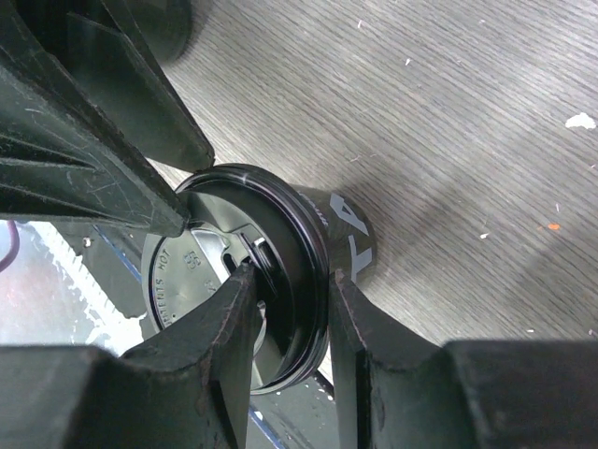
Which one's further back, the surface at (222, 45) or the surface at (367, 364)?
Answer: Of the two, the surface at (222, 45) and the surface at (367, 364), the farther is the surface at (222, 45).
How far is the surface at (367, 364) to the surface at (9, 340)?
Answer: The straight-line distance between the surface at (367, 364) and the surface at (9, 340) is 52 cm.
How far is the surface at (141, 201) located from the surface at (237, 144)?
Answer: The real-world distance between the surface at (141, 201) and the surface at (237, 144) is approximately 13 cm.
camera distance: the surface at (134, 296) less than the surface at (141, 201)? Yes or no?
Answer: no
quick q: the surface at (9, 340) under 30 cm from the cam? Yes or no?
Answer: no
the surface at (237, 144) or the surface at (579, 282) nearer to camera
Answer: Weighing the surface at (237, 144) against the surface at (579, 282) for camera distance, the nearer is the surface at (579, 282).
